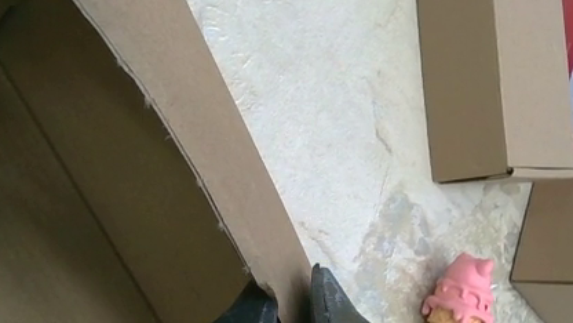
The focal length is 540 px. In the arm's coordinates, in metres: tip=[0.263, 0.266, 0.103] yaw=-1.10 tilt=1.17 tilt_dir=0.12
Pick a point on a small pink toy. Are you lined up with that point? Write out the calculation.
Small pink toy: at (459, 307)
Going straight down, the gripper lands at: (182, 284)
Offset right in the image ≈ 0.172 m
Offset up in the image ≈ -0.008 m
Image right, in the arm's axes = (cos(yaw), sin(yaw)) = (cos(-1.10), sin(-1.10)) = (0.454, -0.891)
Image up, in the arm's axes = (-sin(yaw), cos(yaw)) = (0.891, 0.454)
Move = offset right * image right + offset up * image up = 0.172 * (0.454, -0.891) + (-0.008) * (0.891, 0.454) = (0.071, -0.157) m
Target = tip + move = (0.263, 0.266) + (0.071, -0.157) = (0.334, 0.109) m
Distance to move = sqrt(0.071^2 + (-0.157)^2) = 0.172 m
Lined up (within 0.02 m)? 0.172 >= 0.02, so no
